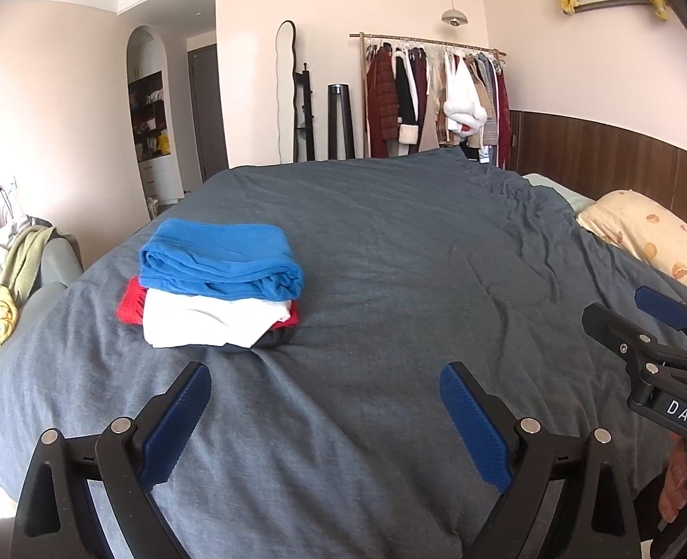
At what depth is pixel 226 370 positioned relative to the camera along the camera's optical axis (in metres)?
0.357

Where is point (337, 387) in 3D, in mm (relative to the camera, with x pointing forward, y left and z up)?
(341, 6, -131)

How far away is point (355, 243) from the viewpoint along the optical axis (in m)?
0.696

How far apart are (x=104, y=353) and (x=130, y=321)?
77 millimetres

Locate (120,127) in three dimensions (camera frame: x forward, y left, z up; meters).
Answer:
(1.965, 2.161, 1.520)

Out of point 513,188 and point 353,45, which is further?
point 353,45

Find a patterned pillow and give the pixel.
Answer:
[649, 240]

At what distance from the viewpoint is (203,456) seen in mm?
244

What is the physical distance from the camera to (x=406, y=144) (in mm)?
1652

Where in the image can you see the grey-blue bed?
[400, 254]

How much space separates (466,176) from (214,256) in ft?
4.316

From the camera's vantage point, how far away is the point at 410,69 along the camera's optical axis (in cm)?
146.1

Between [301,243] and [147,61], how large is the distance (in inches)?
160.44

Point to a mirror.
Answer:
(288, 92)

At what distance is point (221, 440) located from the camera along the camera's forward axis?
0.265 meters

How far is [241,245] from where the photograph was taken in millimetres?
462

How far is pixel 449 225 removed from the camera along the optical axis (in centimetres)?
79.9

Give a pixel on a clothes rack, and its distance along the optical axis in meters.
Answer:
(434,96), 1.549 meters

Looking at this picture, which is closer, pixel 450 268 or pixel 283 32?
pixel 450 268

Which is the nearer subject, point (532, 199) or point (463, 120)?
point (532, 199)

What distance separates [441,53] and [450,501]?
213.4 centimetres
